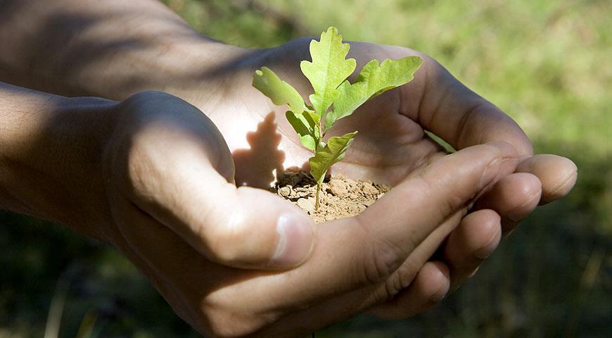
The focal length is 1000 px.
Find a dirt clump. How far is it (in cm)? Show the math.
Pixel: (330, 195)
Edge pixels: (270, 188), (390, 189)
Size in pixels = √((390 − 270)² + (189 − 188)²) = 120 px
Physical size ≈ 5.4 cm
Distance = focal length × physical size ÷ size in pixels = 1000 × 5.4 ÷ 120 = 45.0 cm
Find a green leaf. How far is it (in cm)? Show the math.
Pixel: (371, 85)
Edge pixels: (325, 118), (418, 56)
Size in pixels = √((418 − 325)² + (118 − 56)²) = 112 px
Physical size ≈ 4.7 cm
Distance = focal length × physical size ÷ size in pixels = 1000 × 4.7 ÷ 112 = 42.0 cm
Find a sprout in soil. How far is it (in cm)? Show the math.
Pixel: (331, 96)
Edge pixels: (296, 131), (417, 56)
Size in pixels = √((417 − 296)² + (131 − 56)²) = 142 px
Physical size ≈ 6.1 cm
Distance = focal length × physical size ÷ size in pixels = 1000 × 6.1 ÷ 142 = 43.0 cm
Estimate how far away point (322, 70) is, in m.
0.435
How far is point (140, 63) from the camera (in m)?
0.540
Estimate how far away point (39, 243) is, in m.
0.638
